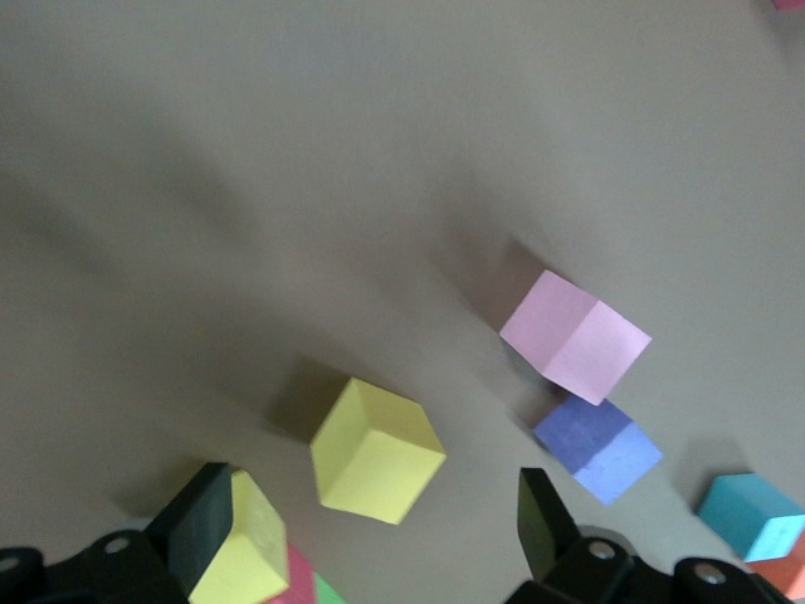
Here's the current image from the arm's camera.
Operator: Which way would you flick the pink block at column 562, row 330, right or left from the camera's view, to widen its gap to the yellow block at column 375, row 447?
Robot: right
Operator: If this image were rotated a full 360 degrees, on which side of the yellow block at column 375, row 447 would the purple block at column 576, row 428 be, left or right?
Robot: right
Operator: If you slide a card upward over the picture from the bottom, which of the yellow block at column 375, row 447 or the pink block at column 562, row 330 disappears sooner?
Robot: the yellow block
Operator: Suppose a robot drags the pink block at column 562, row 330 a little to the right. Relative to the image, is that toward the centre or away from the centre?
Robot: away from the centre
